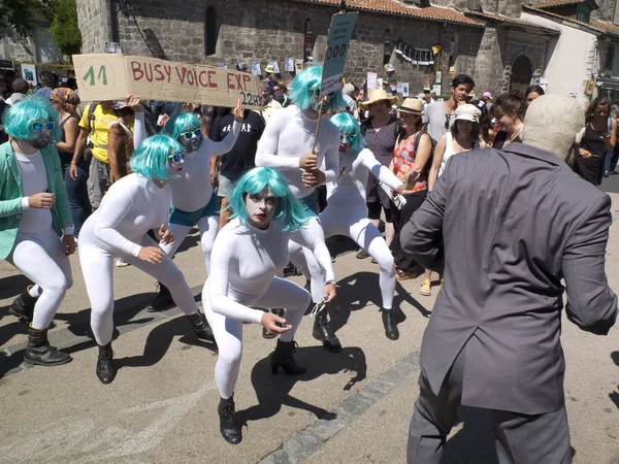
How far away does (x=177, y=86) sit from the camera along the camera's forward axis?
4.34 m

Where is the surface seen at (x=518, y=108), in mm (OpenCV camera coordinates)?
(1934, -1141, 4887)

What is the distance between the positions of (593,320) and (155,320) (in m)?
3.64

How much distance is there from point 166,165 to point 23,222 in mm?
1115

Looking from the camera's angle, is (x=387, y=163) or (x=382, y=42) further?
(x=382, y=42)

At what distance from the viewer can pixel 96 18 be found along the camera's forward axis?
19.0m

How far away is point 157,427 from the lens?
304cm

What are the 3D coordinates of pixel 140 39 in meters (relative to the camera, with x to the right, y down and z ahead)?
(-6.14, -7.00, 19.22)

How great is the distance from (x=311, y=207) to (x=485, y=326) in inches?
103

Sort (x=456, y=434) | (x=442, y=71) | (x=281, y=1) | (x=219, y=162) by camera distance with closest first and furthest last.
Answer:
(x=456, y=434)
(x=219, y=162)
(x=281, y=1)
(x=442, y=71)

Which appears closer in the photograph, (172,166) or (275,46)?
(172,166)

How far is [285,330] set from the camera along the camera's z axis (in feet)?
8.41

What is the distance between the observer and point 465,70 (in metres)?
29.6

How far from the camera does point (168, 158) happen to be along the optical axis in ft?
11.7

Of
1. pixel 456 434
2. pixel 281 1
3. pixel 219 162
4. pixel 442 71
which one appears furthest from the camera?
pixel 442 71

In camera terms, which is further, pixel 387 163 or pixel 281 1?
pixel 281 1

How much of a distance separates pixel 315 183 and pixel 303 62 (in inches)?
816

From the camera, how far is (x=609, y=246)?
279 inches

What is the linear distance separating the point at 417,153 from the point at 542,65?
32803 millimetres

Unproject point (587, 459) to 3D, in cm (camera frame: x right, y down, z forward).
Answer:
(150, 123, 284)

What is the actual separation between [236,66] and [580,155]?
56.0 ft

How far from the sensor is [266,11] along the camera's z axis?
21.7m

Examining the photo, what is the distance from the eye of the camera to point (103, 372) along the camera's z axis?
3537 millimetres
